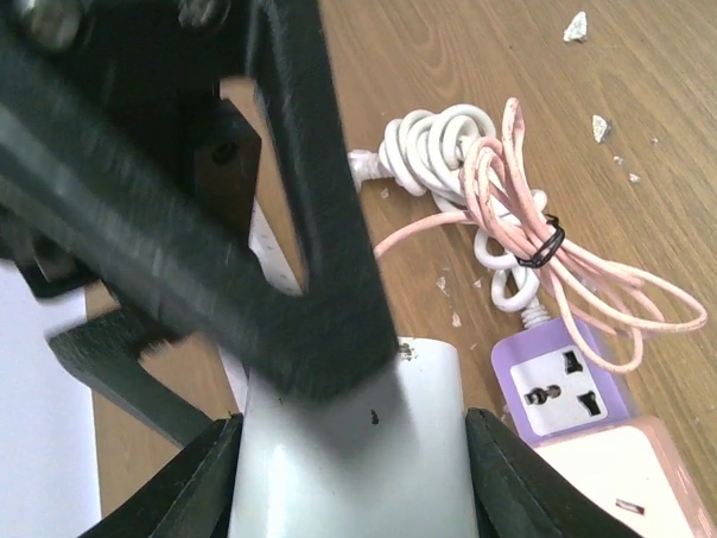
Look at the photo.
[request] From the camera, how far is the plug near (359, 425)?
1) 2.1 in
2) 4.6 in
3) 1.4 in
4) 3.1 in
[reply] 4
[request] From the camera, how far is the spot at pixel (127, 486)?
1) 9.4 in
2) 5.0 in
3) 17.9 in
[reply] 3
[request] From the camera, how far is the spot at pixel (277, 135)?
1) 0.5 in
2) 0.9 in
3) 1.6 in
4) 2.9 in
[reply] 4
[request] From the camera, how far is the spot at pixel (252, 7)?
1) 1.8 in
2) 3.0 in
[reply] 2
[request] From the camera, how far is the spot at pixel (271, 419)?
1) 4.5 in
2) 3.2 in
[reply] 2
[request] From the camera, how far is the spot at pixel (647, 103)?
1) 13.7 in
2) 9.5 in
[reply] 2
